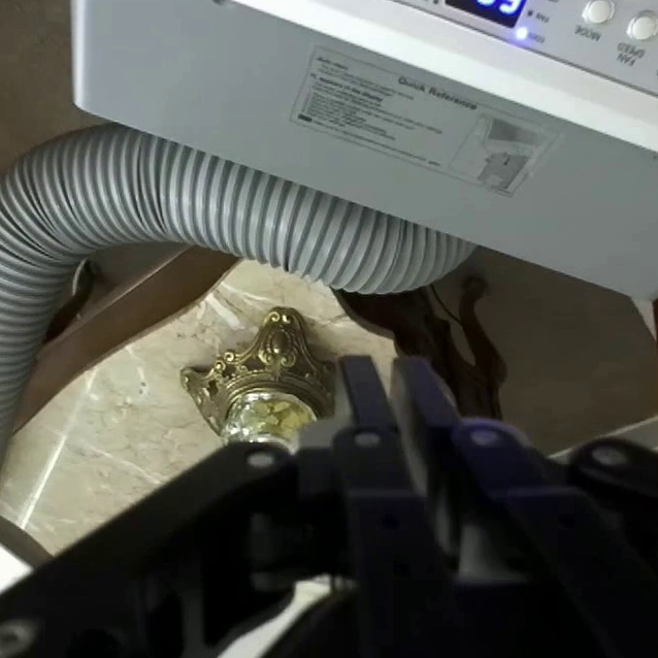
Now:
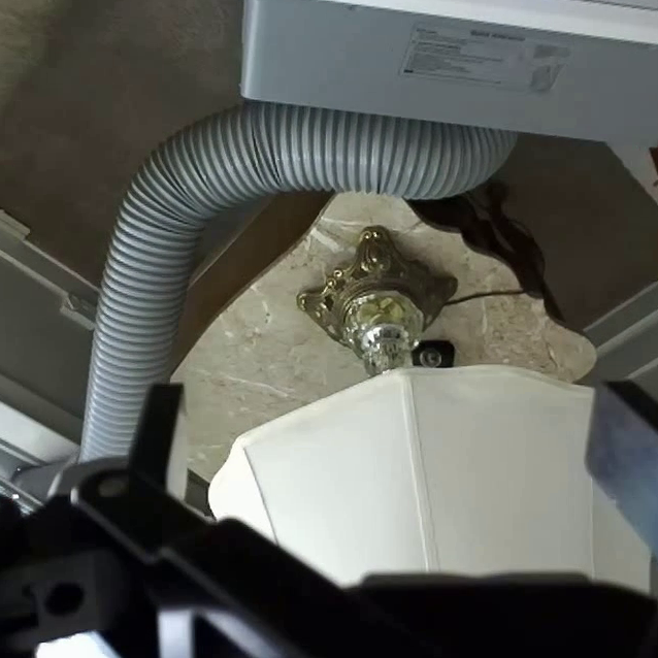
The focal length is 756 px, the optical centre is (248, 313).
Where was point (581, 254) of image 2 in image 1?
[557, 377]
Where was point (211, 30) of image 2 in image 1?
hidden
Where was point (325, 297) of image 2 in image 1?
[209, 382]
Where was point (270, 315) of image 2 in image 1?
[146, 385]
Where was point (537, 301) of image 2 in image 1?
hidden
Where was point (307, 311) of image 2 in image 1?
[190, 393]
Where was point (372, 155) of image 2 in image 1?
[282, 221]
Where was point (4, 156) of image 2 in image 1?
out of view
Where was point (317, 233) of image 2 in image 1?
[214, 301]
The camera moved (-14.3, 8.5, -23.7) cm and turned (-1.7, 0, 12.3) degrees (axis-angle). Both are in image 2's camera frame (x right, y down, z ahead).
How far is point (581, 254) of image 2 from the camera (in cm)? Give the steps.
Same point in image 1: (557, 377)
Lens distortion: small
With the camera's turn undone = (557, 377) rotated by (1.7, 0, -12.3) degrees = (561, 287)
Shift in y = 287 - 254 = 33 px
Pixels from centre = 287 - 313 = -26 px
Depth = (focal length * move down - pixels from centre * move ahead) / shift = (756 * 8.5 - (-26) * (-23.7)) / 33 = (6426 - 616.2) / 33 = 5809.8 / 33 = 176.1 cm
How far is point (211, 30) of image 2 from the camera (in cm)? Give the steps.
Same point in image 1: hidden, so can't triangulate
Estimated depth ≈ 145.8 cm
